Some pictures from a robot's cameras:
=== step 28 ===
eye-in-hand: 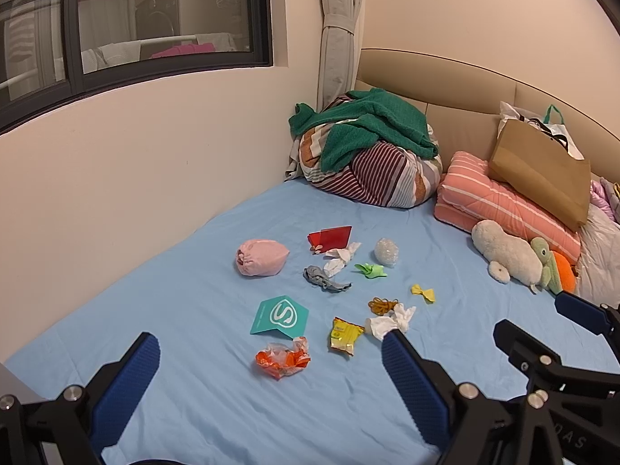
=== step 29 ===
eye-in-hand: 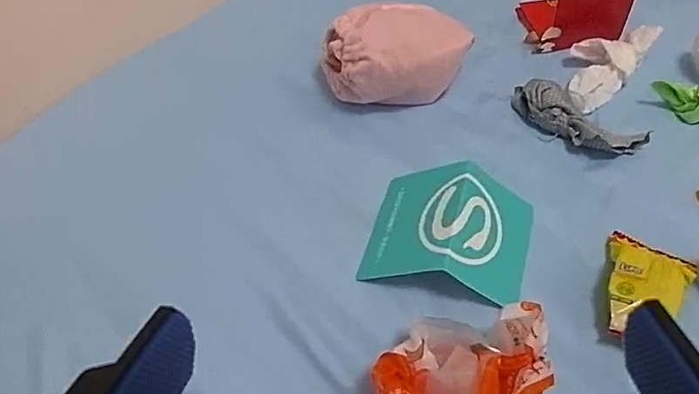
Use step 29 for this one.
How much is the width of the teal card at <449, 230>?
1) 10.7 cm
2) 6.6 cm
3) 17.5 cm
1)
